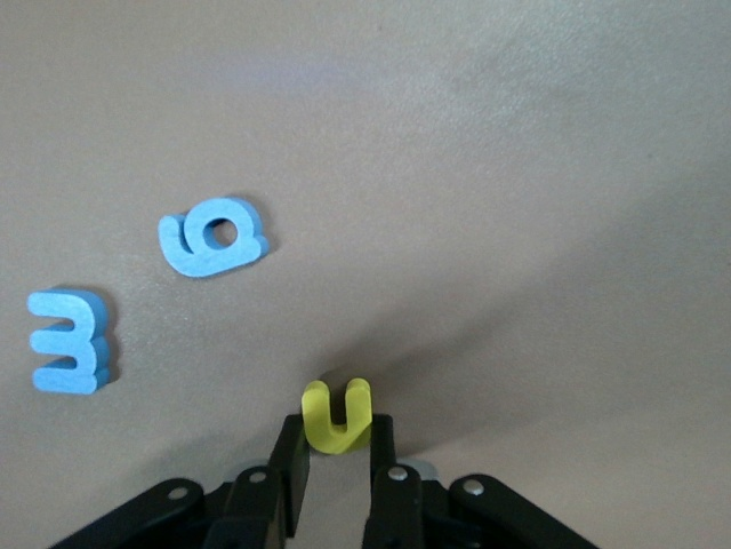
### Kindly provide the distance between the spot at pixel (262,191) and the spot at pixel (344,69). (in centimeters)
4.8 centimeters

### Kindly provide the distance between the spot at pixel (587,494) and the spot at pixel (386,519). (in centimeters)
10.8 centimeters

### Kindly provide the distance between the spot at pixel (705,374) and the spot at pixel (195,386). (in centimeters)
18.1 centimeters

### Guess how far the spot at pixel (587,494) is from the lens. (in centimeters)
16.1 centimeters

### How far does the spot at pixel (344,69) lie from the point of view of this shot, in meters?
0.142 meters

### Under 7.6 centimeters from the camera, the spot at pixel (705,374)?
no

